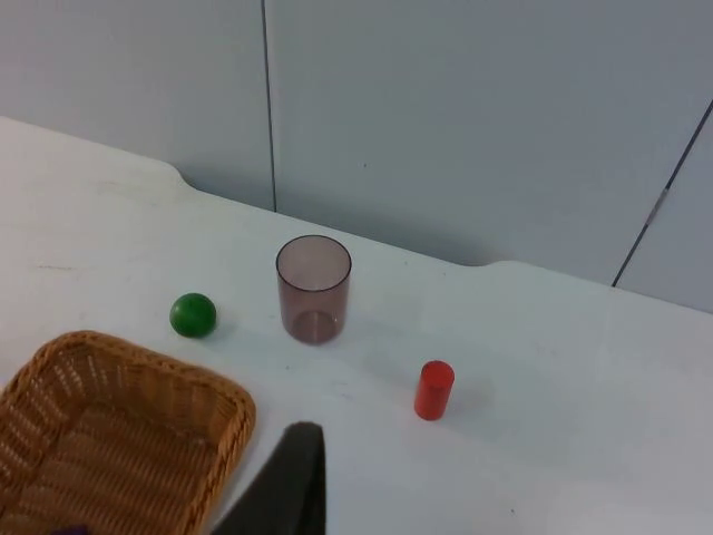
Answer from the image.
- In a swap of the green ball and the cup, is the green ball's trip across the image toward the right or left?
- Right.
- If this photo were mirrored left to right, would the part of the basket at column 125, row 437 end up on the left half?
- No.
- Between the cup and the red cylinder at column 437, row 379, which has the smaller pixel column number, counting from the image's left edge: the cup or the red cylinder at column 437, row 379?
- The cup.
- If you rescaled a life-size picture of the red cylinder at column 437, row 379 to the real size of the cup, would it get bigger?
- Yes.
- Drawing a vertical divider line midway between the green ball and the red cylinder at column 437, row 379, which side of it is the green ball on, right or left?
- Left.
